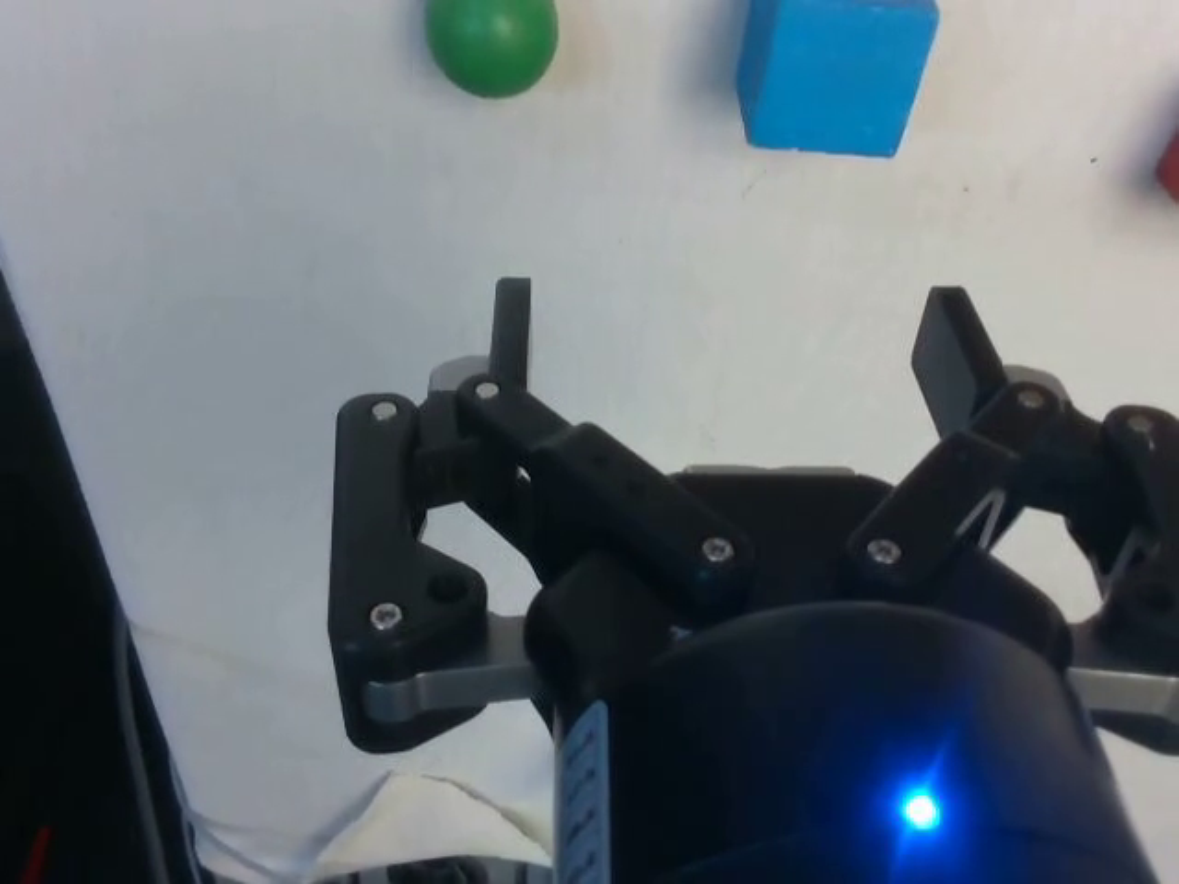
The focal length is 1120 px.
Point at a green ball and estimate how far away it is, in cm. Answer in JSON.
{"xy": [494, 39], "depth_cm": 35.5}
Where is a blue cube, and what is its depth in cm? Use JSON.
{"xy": [835, 72], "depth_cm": 34.8}
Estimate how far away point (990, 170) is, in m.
0.430
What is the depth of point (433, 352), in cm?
49.0
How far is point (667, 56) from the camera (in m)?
0.401
